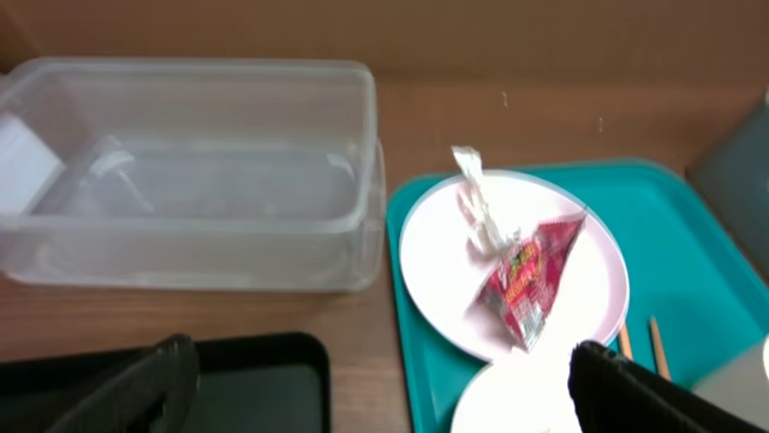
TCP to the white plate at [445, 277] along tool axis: 20.4 centimeters
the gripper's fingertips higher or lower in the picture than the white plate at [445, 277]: Lower
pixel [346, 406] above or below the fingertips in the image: Below
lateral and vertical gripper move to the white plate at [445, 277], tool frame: Right by 5.0 centimeters, then down by 11.8 centimeters
